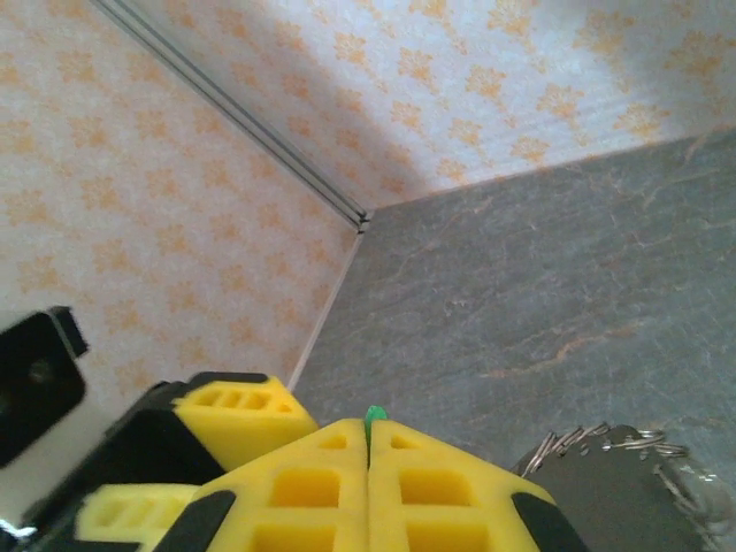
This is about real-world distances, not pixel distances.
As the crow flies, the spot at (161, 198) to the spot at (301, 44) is 332 mm.
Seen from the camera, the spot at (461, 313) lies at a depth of 603 mm.
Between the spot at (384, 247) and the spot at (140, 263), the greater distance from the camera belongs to the spot at (384, 247).
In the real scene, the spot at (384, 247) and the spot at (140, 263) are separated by 406 mm, point to point.
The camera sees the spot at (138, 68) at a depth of 714 mm.
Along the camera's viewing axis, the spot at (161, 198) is 732 mm out.
